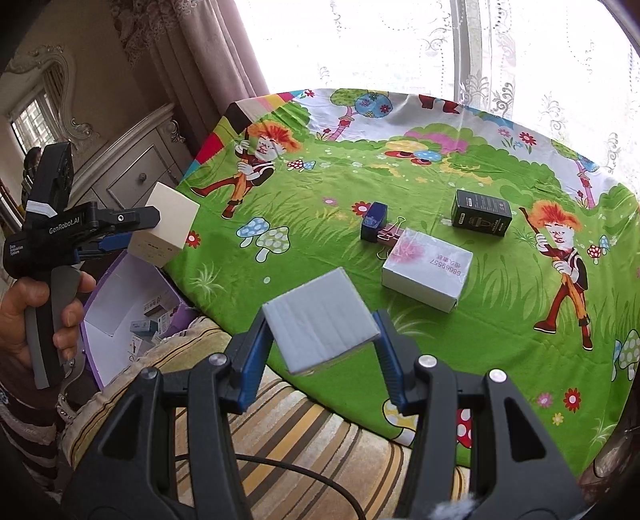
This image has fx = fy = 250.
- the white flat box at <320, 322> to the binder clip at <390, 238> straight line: 22.6 centimetres
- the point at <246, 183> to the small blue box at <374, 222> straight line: 28.8 centimetres
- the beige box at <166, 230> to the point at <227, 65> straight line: 58.6 centimetres
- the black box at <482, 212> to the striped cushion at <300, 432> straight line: 31.9 centimetres
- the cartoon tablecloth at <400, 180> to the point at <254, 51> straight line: 61.1 centimetres
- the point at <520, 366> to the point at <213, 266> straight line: 42.6 centimetres
